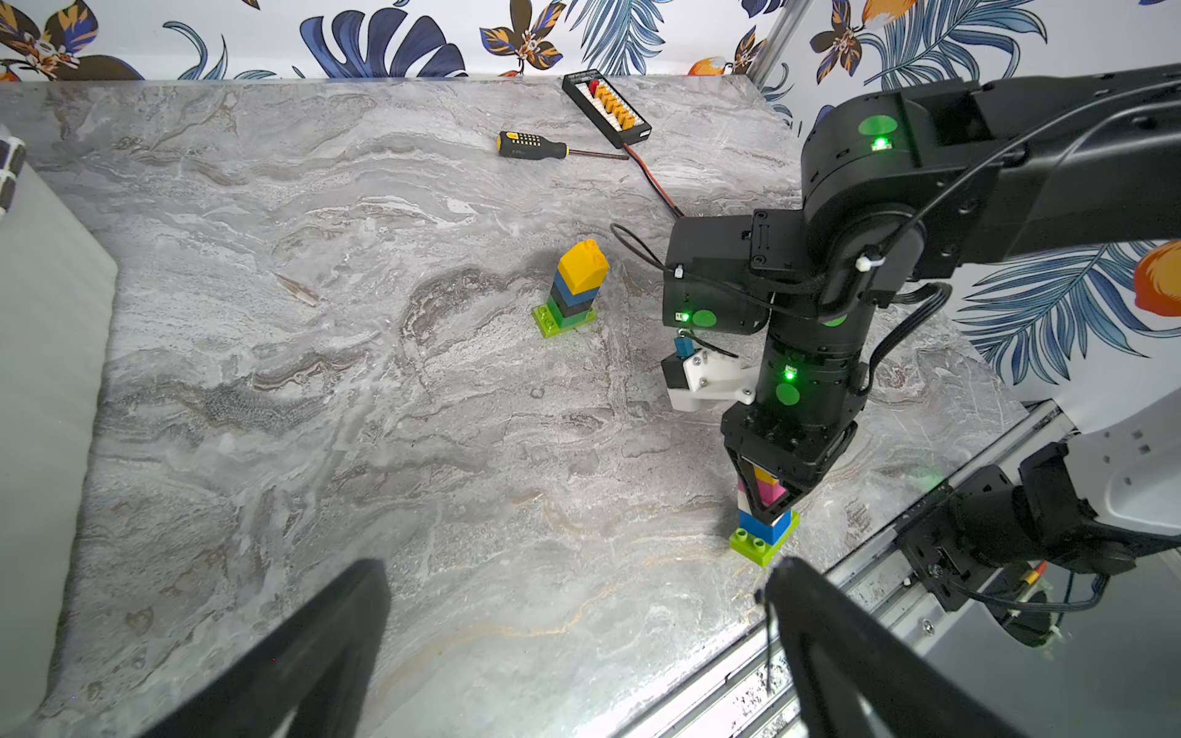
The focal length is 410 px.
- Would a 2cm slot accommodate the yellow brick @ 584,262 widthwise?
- No.
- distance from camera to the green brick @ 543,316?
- 42.9cm.
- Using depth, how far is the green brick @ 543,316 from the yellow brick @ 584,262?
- 8.3cm.
